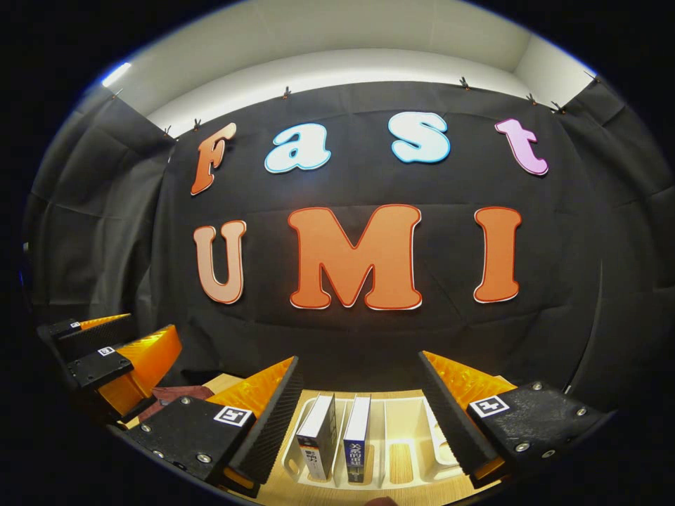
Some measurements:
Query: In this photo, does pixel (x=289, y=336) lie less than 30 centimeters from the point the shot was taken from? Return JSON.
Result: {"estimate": false}
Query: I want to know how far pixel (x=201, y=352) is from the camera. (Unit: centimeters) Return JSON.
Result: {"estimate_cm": 70.0}
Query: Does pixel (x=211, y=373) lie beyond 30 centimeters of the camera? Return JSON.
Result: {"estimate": true}
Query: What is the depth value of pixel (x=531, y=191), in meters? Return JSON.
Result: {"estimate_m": 0.481}
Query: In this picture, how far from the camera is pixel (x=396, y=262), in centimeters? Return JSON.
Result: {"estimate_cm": 55.6}
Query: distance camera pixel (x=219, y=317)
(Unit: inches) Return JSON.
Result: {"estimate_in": 27.1}
